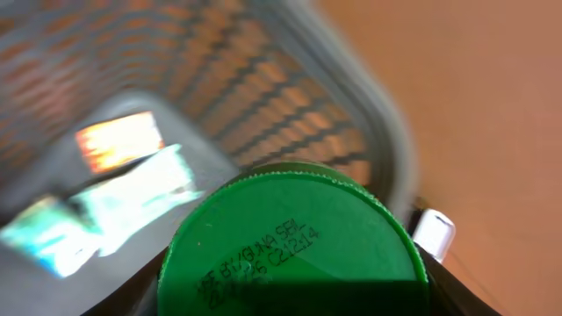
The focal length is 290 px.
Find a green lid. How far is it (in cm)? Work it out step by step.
Position in the image: (291, 245)
Edge pixels: (173, 239), (409, 238)
Span in pixels = sqrt((409 - 173)^2 + (239 - 238)^2) = 236 px
Real span: about 5.4 cm
Depth = focal length * real span / span in pixels = 290 * 5.4 / 236 = 6.6 cm
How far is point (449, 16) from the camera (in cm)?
39.9
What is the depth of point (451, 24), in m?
0.404
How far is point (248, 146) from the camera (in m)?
0.389
